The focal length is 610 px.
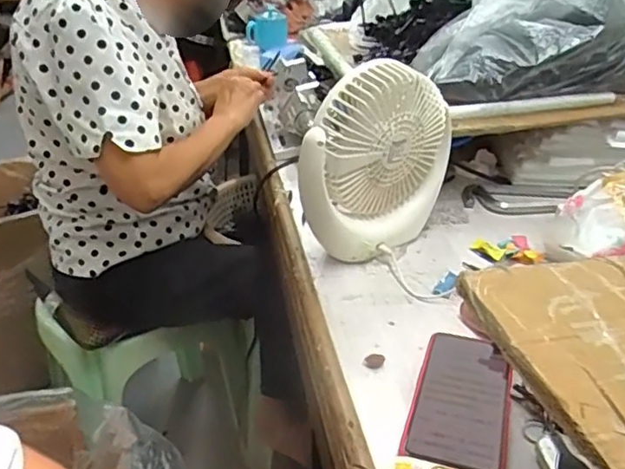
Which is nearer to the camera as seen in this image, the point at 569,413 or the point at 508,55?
the point at 569,413

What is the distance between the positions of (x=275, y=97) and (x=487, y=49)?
1.480 feet

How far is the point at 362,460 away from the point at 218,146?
588 mm

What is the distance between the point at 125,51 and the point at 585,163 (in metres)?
0.652

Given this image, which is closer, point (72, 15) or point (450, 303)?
point (450, 303)

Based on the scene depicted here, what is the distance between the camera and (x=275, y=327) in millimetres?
1017

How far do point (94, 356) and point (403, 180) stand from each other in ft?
2.109

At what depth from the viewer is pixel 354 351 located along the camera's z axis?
0.573 metres

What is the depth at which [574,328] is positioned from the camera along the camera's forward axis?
14.76 inches

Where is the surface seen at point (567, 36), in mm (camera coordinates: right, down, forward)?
(318, -247, 744)

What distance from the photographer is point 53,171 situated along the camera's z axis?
92.2 centimetres

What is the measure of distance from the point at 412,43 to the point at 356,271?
21.58 inches

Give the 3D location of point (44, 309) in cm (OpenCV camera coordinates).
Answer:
(-46.8, 13.2, 109.6)

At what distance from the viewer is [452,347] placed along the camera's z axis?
1.849 ft

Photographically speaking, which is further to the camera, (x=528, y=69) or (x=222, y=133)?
(x=222, y=133)

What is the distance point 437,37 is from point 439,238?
31.9cm

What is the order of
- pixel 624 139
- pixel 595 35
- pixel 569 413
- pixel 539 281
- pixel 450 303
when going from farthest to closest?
pixel 624 139 → pixel 595 35 → pixel 450 303 → pixel 539 281 → pixel 569 413

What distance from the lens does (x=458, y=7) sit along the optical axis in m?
0.983

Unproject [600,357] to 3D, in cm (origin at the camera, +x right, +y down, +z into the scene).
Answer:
(17.0, 7.3, 35.0)

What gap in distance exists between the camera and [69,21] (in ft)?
2.525

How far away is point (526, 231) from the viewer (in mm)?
764

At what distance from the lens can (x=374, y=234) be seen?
0.707m

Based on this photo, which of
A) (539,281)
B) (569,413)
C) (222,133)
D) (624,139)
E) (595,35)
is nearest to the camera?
(569,413)
